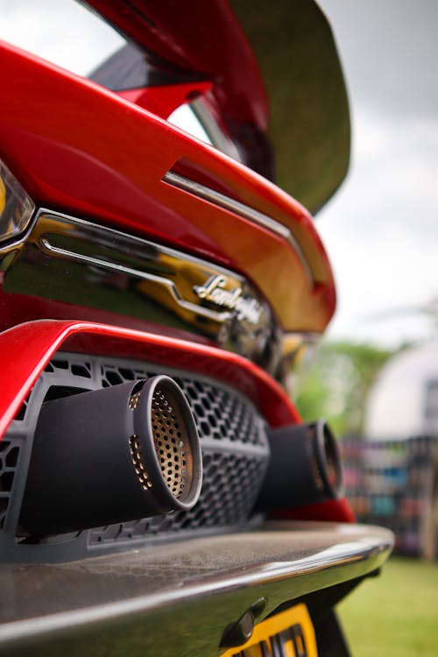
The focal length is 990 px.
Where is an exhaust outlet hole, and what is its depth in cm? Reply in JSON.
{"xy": [169, 442], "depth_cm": 88.4}
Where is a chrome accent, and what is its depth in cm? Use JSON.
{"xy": [240, 211], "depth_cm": 100.0}
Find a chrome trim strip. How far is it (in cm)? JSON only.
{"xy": [137, 276], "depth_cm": 95.0}
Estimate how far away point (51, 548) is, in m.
0.86
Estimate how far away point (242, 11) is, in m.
1.11
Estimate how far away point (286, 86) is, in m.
1.22
